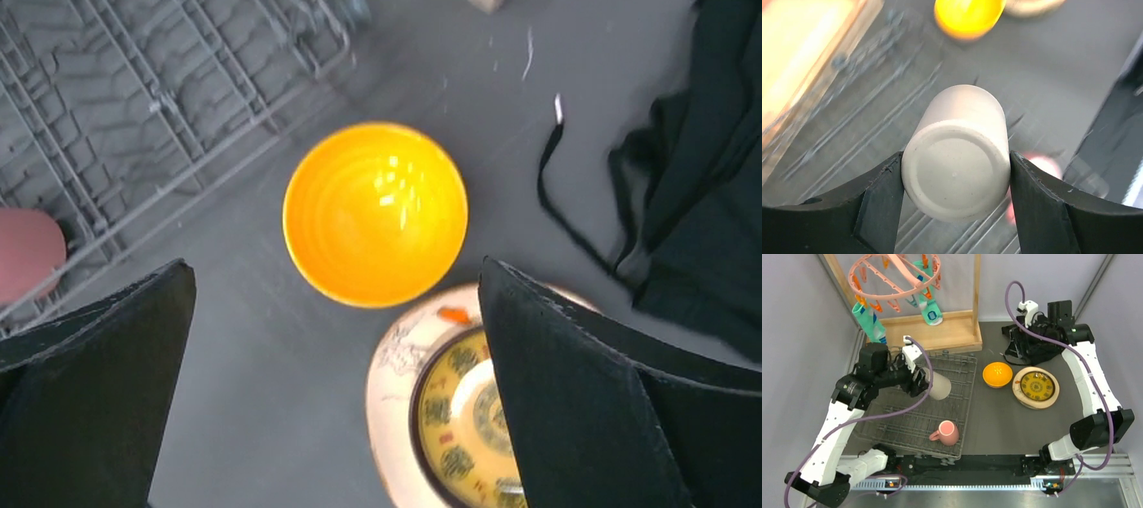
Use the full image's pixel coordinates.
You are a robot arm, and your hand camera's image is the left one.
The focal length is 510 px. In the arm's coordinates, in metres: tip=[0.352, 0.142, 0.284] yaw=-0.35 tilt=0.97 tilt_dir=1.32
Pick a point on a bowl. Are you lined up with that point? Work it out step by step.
Bowl: at (375, 215)
Going straight down, the gripper lands at: (385, 257)
Error right in the image ≈ -0.008 m
Error up in the image ≈ 0.032 m
Image right, in the arm's axes = (cos(yaw), sin(yaw)) = (cos(-0.35), sin(-0.35)) = (0.939, -0.343)
Image up, in the arm's axes = (-sin(yaw), cos(yaw)) = (0.343, 0.939)
Move = error right · image right + error up · image up = -0.008 · (0.939, -0.343) + 0.032 · (0.343, 0.939) = (0.003, 0.033) m
Target = tip + move = (0.352, 0.142) + (0.003, 0.033) = (0.355, 0.175) m
Distance to move = √(0.003² + 0.033²) = 0.033 m
Lined up (within 0.02 m)? 0.033 ≥ 0.02, so no
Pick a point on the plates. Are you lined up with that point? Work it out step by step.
Plates: at (465, 417)
Going straight down, the gripper lands at: (385, 257)
Error right in the image ≈ 0.058 m
Error up in the image ≈ -0.120 m
Image right, in the arm's axes = (cos(yaw), sin(yaw)) = (cos(-0.35), sin(-0.35)) = (0.939, -0.343)
Image up, in the arm's axes = (-sin(yaw), cos(yaw)) = (0.343, 0.939)
Move = error right · image right + error up · image up = 0.058 · (0.939, -0.343) + (-0.120) · (0.343, 0.939) = (0.013, -0.133) m
Target = tip + move = (0.352, 0.142) + (0.013, -0.133) = (0.365, 0.009) m
Distance to move = √(0.013² + (-0.133)²) = 0.134 m
Lined up (within 0.02 m)? 0.134 ≥ 0.02, so no
